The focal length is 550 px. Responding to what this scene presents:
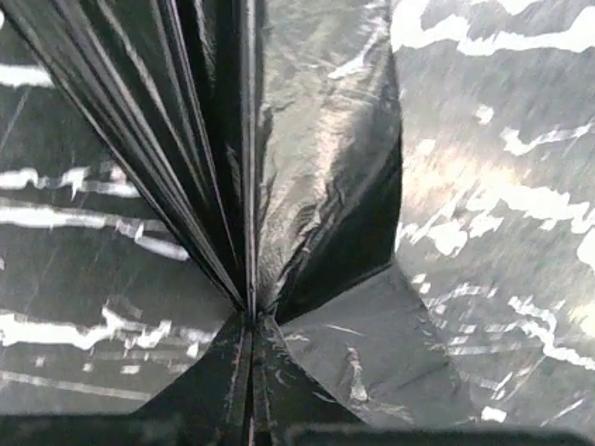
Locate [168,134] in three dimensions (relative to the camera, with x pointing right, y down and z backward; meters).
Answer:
(-0.029, -0.020, -0.122)

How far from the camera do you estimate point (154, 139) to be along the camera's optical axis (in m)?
0.123

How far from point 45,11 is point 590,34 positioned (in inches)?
4.50

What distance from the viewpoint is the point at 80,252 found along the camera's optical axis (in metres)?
0.134

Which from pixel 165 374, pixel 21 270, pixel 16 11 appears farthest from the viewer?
pixel 165 374

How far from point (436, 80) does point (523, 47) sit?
1.9 cm

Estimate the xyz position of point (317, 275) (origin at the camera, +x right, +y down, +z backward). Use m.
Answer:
(0.005, 0.014, -0.143)

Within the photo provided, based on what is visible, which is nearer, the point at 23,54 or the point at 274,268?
the point at 23,54

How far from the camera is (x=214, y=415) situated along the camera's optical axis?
0.078 meters

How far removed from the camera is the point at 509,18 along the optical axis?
0.397ft

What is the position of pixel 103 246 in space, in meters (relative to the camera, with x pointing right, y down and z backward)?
(-0.049, 0.006, -0.134)

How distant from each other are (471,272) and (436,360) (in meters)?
0.031

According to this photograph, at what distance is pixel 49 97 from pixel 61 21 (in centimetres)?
1.6

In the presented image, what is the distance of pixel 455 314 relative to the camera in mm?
156

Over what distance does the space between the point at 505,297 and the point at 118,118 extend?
11.2cm

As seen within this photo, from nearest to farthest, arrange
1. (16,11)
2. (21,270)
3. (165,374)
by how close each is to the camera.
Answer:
(16,11), (21,270), (165,374)

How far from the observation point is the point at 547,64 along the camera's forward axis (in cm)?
12.6

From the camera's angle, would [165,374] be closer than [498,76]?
No

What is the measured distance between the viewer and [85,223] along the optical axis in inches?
5.15

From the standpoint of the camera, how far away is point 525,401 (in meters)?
0.175

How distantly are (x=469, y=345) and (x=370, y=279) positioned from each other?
0.040 meters

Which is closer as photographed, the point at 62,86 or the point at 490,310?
the point at 62,86

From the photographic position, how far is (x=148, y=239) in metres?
0.135
